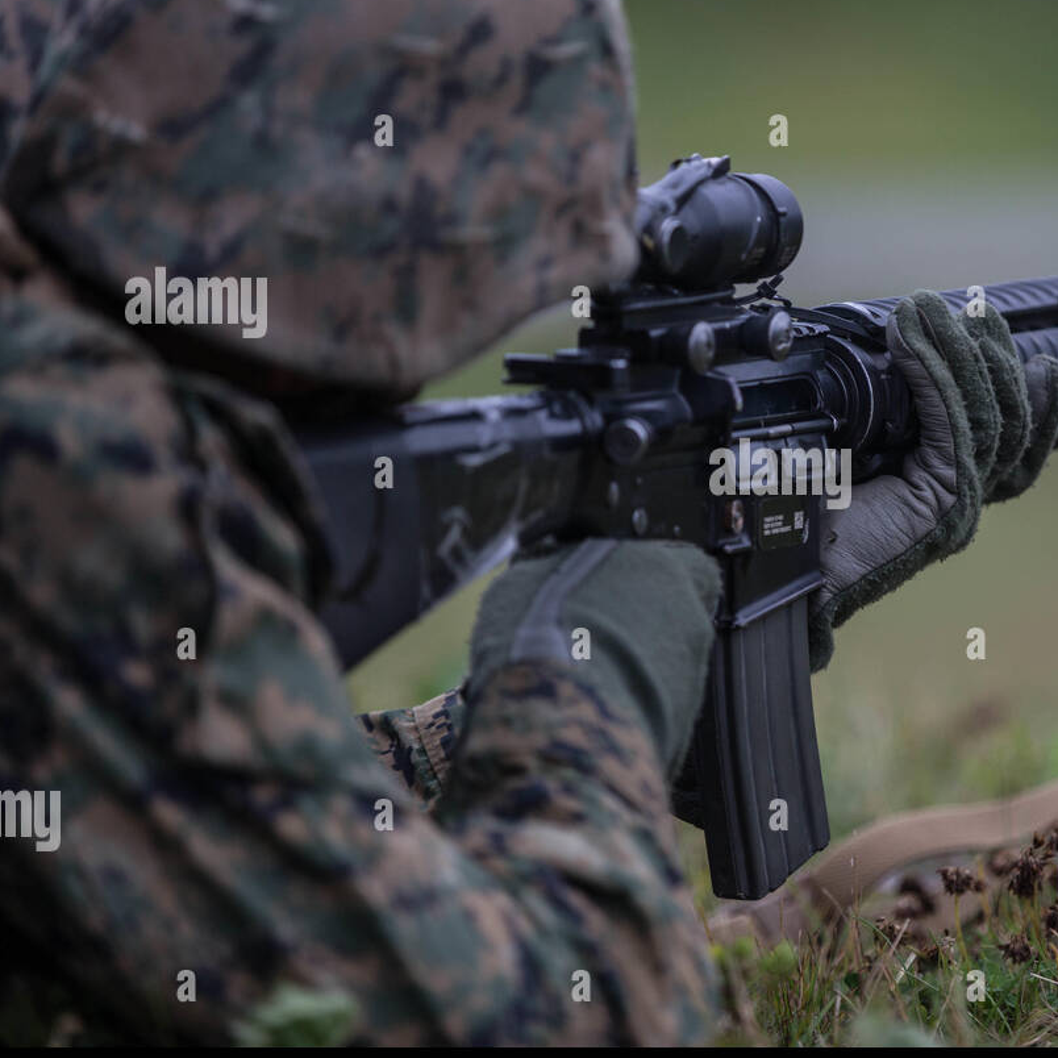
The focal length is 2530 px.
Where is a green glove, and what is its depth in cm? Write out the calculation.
Pixel: (946, 459)
Edges: (813, 669), (1008, 329)
Apparent span = √((1008 - 813)² + (669 - 329)²) = 392 px
Physical span ≈ 20.6 cm
Depth = focal length · physical span / apparent span = 2530 · 20.6 / 392 = 133.0 cm
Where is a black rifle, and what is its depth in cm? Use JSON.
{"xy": [763, 396], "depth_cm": 123.0}
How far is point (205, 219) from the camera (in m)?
0.957
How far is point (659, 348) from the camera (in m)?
1.150
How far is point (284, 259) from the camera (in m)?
0.968
